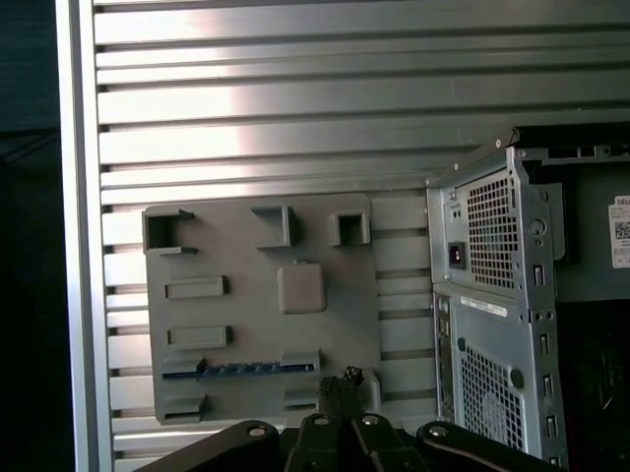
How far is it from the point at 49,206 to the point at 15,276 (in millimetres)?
240

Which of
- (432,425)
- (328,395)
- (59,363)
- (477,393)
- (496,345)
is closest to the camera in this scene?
(432,425)

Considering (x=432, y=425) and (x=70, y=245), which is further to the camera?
(x=70, y=245)

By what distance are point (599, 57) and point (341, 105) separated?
26.9cm

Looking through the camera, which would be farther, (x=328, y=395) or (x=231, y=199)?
(x=231, y=199)

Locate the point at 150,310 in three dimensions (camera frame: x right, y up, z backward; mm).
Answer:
(-156, -66, -371)

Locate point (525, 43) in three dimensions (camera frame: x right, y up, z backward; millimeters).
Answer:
(214, 200, -391)

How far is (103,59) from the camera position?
384 mm

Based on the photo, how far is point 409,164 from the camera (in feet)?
1.265

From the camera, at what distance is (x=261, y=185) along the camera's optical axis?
383 mm

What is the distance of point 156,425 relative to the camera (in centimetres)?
37.5

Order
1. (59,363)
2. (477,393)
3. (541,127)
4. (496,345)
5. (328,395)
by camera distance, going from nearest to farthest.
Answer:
(328,395)
(541,127)
(496,345)
(477,393)
(59,363)

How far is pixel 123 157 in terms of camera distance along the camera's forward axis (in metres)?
0.382

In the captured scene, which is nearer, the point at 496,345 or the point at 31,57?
the point at 496,345

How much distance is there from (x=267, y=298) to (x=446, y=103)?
0.858 ft

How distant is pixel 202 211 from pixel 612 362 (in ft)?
1.375

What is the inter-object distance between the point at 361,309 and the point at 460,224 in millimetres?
120

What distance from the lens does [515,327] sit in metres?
0.227

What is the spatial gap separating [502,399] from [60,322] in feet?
4.249

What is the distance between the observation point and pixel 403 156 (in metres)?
0.386

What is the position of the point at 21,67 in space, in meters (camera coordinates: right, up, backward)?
(-0.932, 0.555, -1.230)

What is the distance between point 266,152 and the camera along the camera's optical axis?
0.384 metres

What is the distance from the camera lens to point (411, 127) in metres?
0.387
